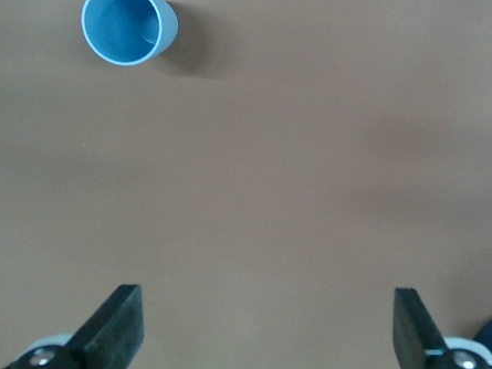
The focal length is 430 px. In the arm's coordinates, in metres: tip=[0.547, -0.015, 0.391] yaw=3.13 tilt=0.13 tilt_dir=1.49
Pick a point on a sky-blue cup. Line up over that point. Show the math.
Sky-blue cup: pixel (128, 24)
Where the gripper would land: (291, 113)
Error right in the picture ≈ -0.184 m
Error up in the picture ≈ 0.112 m
Picture right, in the arm's axes = (cos(yaw), sin(yaw)) = (cos(3.13), sin(3.13)) = (-1.000, 0.012)
Picture up, in the arm's axes = (-sin(yaw), cos(yaw)) = (-0.012, -1.000)
Move = error right × picture right + error up × picture up = -0.184 × (-1.000, 0.012) + 0.112 × (-0.012, -1.000) = (0.183, -0.114) m
Target = tip + move = (0.547, -0.015) + (0.183, -0.114) = (0.730, -0.129) m
Length of the move = √(0.183² + (-0.114)²) = 0.216 m
Lined up already (within 0.02 m)? 0.216 ≥ 0.02, so no
